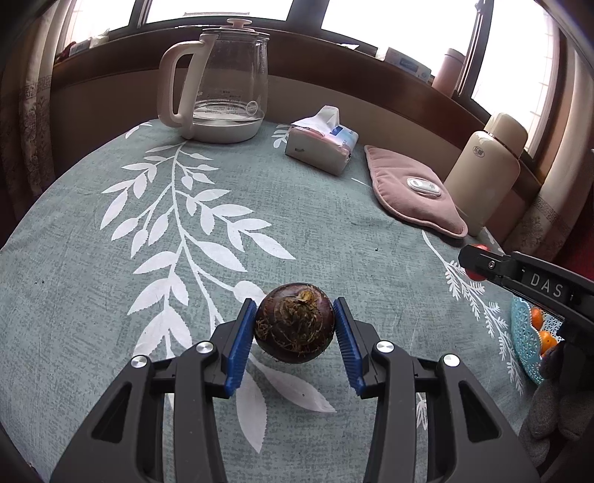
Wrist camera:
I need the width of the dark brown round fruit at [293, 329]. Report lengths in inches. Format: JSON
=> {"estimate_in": 1.5}
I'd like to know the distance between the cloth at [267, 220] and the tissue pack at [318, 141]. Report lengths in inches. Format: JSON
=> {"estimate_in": 6.5}
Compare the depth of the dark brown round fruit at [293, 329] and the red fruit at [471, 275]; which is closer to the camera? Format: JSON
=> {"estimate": "dark brown round fruit"}
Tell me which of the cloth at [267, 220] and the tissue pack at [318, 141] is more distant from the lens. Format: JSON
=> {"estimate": "tissue pack"}
